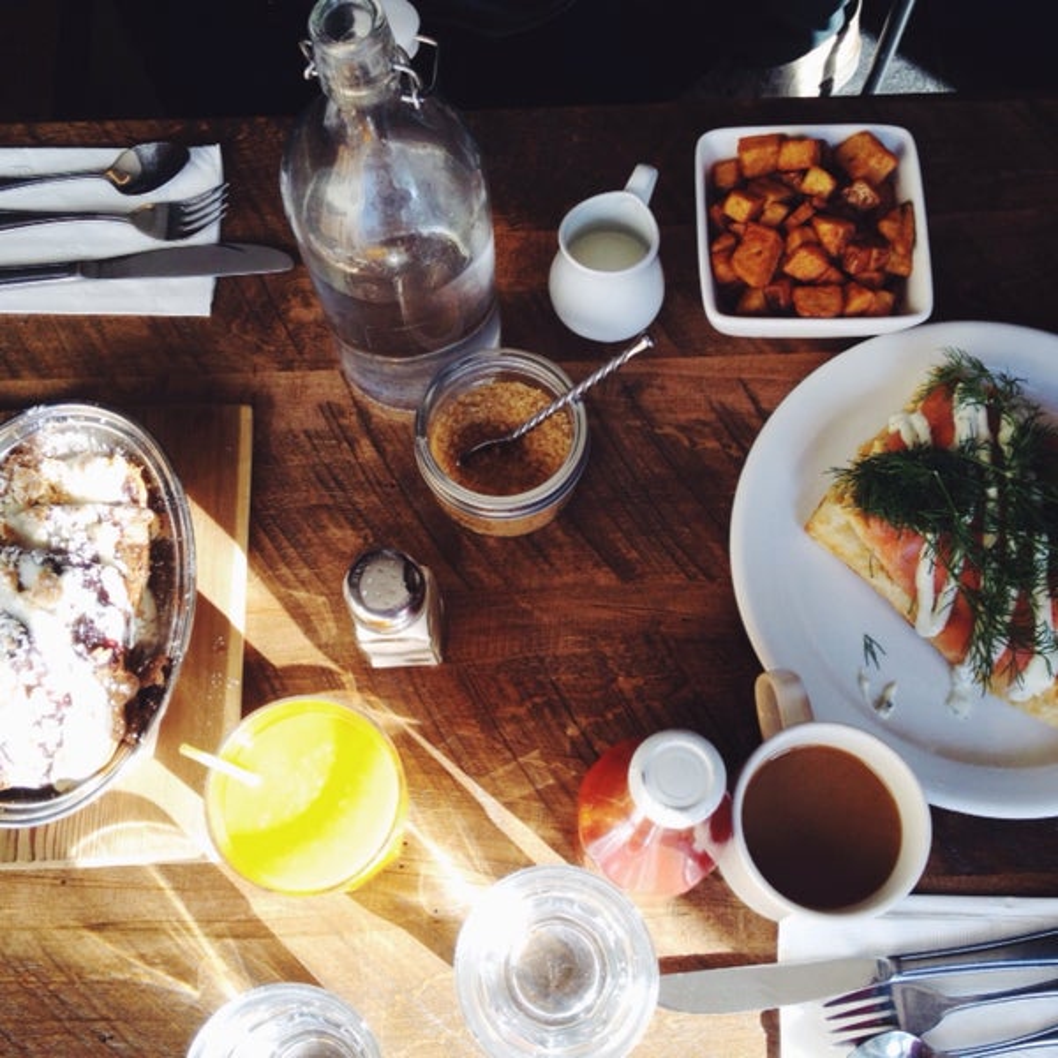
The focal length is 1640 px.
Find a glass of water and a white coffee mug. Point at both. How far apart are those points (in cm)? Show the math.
Glass of water: at (556, 967), depth ~ 71.3 cm
White coffee mug: at (822, 815), depth ~ 68.6 cm
Gap in the image plane ~ 13.2 cm
Depth gap = 71.3 - 68.6 = 2.7 cm
Distance = sqrt(gap in the image plane**2 + depth gap**2) = sqrt(13.2**2 + 2.7**2) = 13.5 cm
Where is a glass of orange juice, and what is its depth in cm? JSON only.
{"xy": [307, 797], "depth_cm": 73.0}
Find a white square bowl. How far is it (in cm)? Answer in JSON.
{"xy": [804, 325], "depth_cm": 76.6}
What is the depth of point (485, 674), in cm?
76.3
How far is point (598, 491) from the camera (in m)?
0.787
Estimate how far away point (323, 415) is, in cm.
80.6
